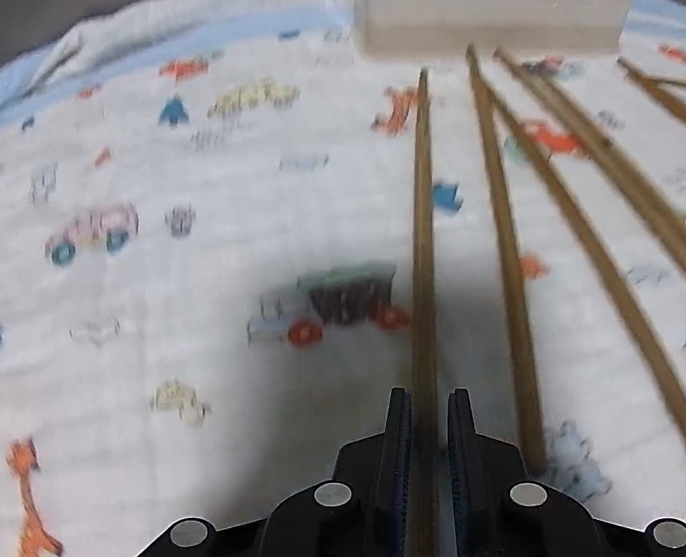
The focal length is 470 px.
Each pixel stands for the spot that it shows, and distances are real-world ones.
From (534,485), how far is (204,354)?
0.112 meters

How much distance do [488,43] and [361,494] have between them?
0.872 feet

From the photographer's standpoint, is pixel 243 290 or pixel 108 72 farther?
pixel 108 72

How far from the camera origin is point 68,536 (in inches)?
4.50

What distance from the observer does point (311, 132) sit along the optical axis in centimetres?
21.6

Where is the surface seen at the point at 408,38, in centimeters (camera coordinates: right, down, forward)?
(3.4, -14.3, 25.0)

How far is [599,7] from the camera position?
237mm

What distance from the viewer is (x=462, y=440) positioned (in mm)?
94

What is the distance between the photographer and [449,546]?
10.9cm

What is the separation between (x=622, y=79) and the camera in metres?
0.242

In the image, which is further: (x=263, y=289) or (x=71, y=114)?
(x=71, y=114)

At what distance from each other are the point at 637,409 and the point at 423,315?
79 mm

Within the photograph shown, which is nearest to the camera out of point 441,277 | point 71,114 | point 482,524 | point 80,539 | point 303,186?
point 482,524

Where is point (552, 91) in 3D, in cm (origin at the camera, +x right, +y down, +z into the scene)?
(11.4, -10.7, 22.9)

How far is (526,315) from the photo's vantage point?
0.489ft

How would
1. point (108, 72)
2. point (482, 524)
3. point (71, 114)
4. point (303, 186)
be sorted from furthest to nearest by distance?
point (108, 72)
point (71, 114)
point (303, 186)
point (482, 524)

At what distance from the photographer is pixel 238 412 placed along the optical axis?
13.8cm

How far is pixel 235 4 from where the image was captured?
0.966 ft

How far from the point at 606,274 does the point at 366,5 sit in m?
0.200

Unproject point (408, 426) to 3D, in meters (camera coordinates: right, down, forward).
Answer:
(0.015, 0.036, 0.109)

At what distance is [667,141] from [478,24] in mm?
131

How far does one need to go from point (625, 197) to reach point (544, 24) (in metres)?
0.142

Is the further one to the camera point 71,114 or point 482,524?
point 71,114
